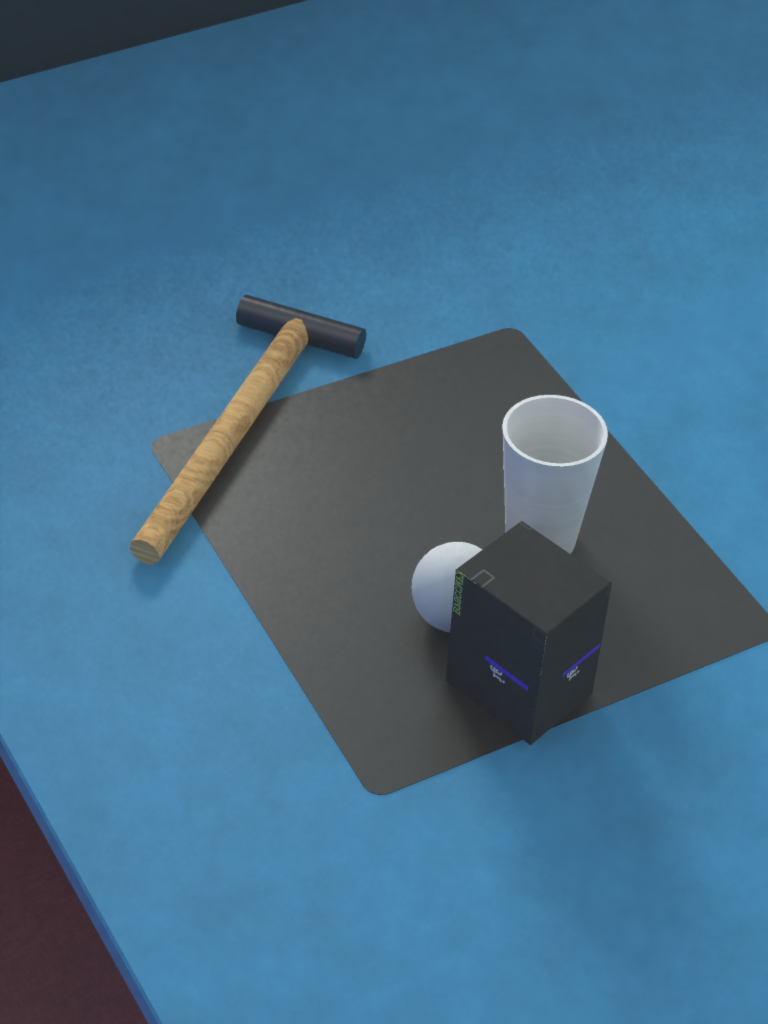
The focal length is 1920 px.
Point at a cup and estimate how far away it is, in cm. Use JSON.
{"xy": [547, 484], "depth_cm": 139.9}
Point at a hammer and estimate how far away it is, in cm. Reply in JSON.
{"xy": [243, 410], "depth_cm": 154.9}
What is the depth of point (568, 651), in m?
1.307
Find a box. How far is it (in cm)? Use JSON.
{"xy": [526, 631], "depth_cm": 127.9}
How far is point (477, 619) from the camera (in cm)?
131.4
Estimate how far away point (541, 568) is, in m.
1.305
